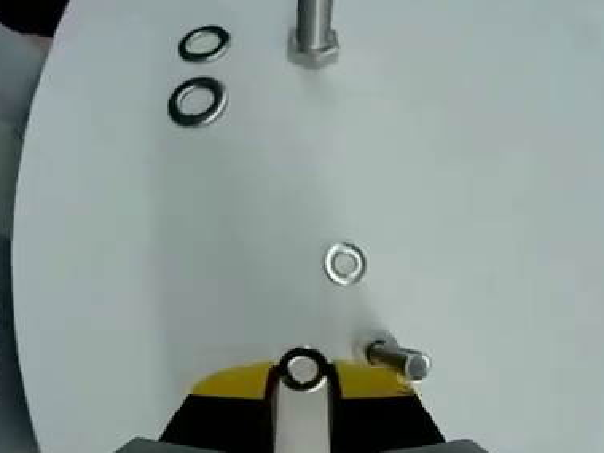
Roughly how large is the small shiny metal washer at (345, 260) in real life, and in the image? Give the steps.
Real size ≈ 2.0 cm
Edge pixels: (345, 243), (345, 284)
Apparent size = 284 − 243 = 41 px
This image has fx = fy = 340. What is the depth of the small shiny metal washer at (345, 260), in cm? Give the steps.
Distance from the camera = focal length × real size / apparent size = 340 × 2.0 / 41 = 16.6 cm
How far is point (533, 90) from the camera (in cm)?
19.1
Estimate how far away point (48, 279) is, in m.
0.159
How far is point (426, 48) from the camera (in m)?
0.199
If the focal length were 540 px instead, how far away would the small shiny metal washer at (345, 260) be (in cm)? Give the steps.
Distance from the camera = focal length × real size / apparent size = 540 × 2.0 / 41 = 26.3 cm
